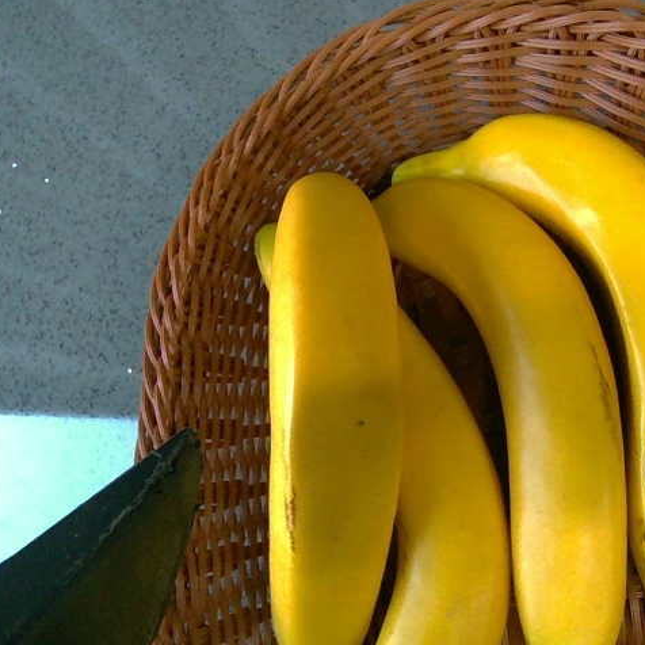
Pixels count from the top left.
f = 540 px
Image vertical correction to aim the gripper at the basket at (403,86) = Up
remaining stroke from fingertips to the basket = 16 cm
